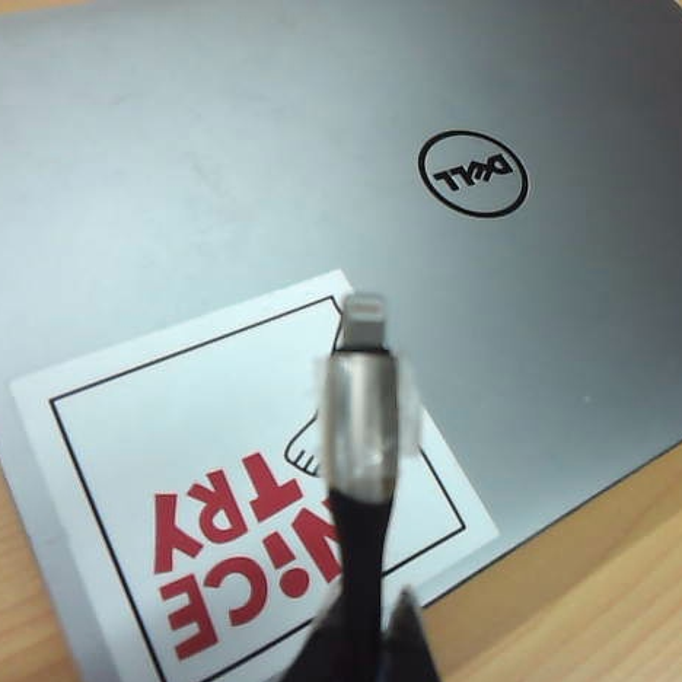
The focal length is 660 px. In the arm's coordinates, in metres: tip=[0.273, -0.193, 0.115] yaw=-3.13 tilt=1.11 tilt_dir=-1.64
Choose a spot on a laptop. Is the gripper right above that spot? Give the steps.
Laptop: pixel (605, 241)
Where the gripper would land: (370, 616)
Error right in the image: about 0.078 m
Error up in the image: about 0.142 m
Image right, in the arm's axes = (cos(yaw), sin(yaw)) = (cos(-3.13), sin(-3.13)) = (-1.000, -0.012)
Image up, in the arm's axes = (-sin(yaw), cos(yaw)) = (0.012, -1.000)
Move = error right * image right + error up * image up = 0.078 * (-1.000, -0.012) + 0.142 * (0.012, -1.000) = (-0.076, -0.143) m
Goal = tip + move = (0.273, -0.193) + (-0.076, -0.143) = (0.197, -0.336) m
Distance to move = sqrt((-0.076)^2 + (-0.143)^2) = 0.162 m
Lined up (within 0.02 m)? 0.162 >= 0.02, so no
